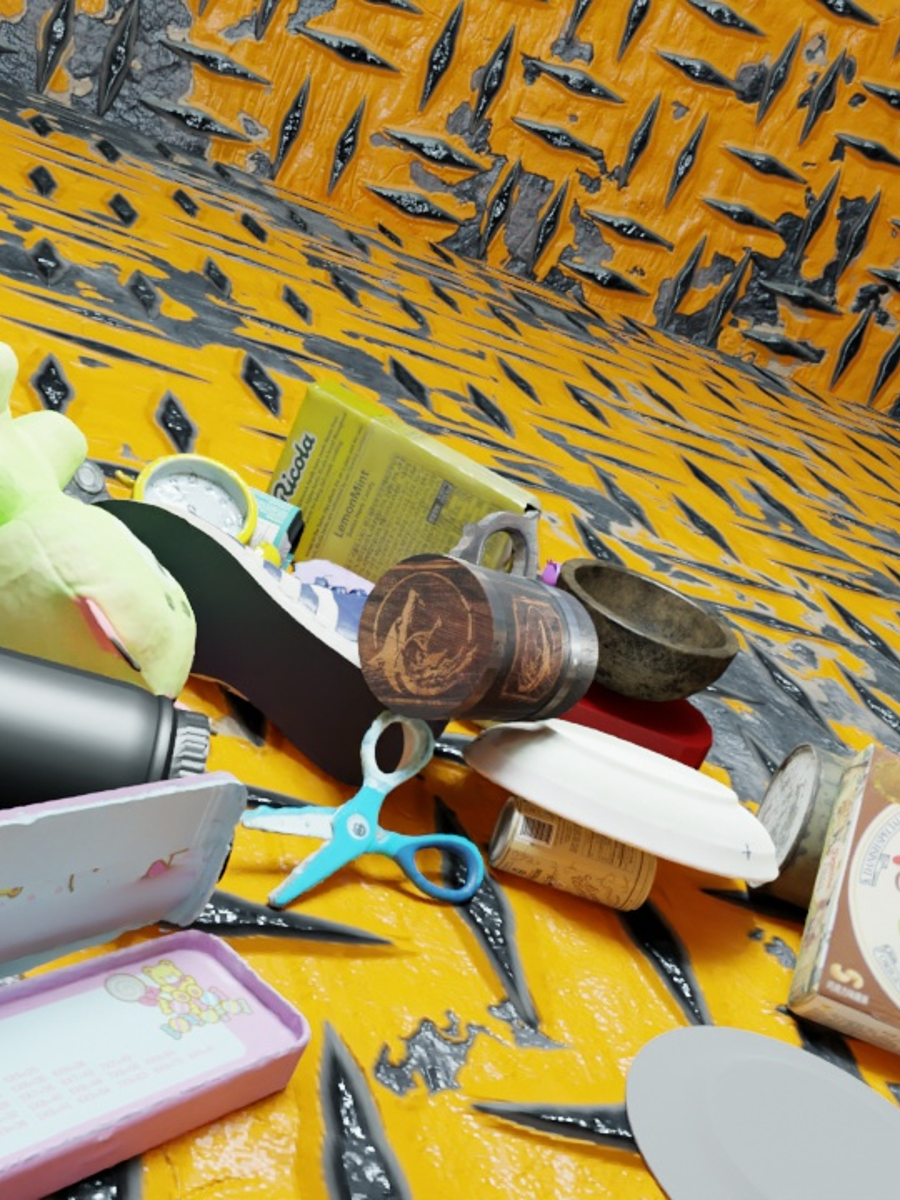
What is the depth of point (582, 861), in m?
0.766
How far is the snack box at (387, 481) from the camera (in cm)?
103.3
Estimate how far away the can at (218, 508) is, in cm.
99.0
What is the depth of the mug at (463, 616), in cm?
77.7
